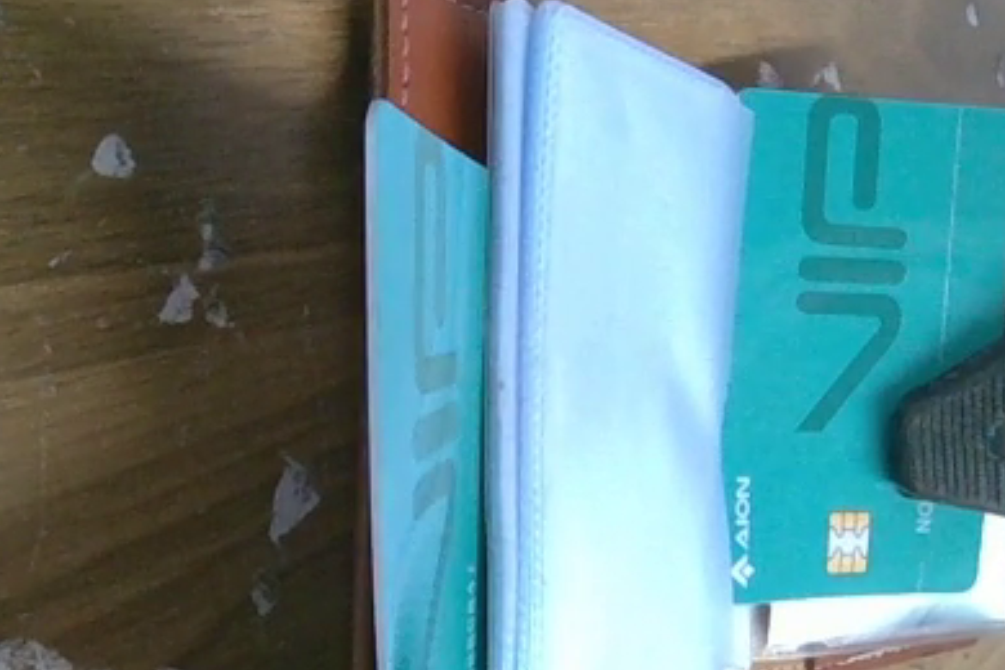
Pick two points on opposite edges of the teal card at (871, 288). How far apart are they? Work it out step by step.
Real size ≈ 8.4 cm
Edges: (855, 595), (881, 100)
Apparent size = sqrt((881 - 855)^2 + (595 - 100)^2) = 496 px
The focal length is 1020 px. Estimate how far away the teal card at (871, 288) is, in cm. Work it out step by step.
Depth = focal length * real size / apparent size = 1020 * 8.4 / 496 = 17.3 cm
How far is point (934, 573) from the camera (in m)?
0.179
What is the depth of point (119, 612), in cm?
10.4
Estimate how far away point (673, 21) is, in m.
0.167
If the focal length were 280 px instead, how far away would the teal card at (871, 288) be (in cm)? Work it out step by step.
Depth = focal length * real size / apparent size = 280 * 8.4 / 496 = 4.7 cm
